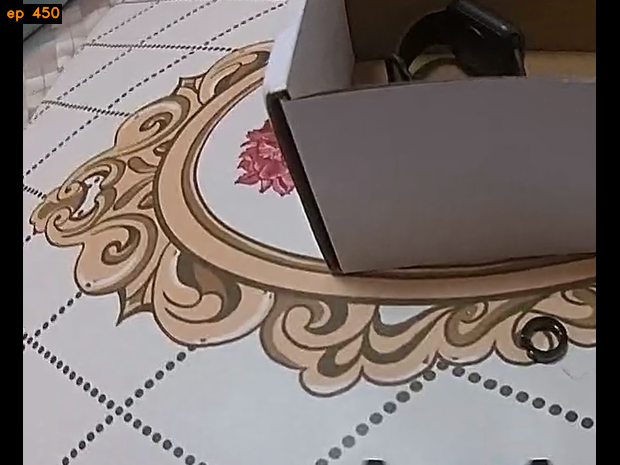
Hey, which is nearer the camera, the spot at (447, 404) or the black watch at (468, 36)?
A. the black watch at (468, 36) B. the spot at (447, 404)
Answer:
B
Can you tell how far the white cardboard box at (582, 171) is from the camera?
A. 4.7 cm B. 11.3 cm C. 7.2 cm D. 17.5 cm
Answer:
B
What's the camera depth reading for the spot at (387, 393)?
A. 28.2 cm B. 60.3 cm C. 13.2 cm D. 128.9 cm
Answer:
C
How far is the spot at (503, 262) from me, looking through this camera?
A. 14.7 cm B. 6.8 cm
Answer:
A
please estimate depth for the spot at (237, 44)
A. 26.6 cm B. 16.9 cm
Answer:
A
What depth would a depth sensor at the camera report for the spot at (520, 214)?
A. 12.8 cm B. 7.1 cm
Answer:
A
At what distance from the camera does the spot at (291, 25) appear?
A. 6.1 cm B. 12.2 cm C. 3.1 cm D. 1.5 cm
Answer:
B
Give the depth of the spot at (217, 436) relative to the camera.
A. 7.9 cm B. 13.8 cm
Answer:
B
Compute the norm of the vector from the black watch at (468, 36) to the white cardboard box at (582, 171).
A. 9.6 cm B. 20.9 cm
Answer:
A
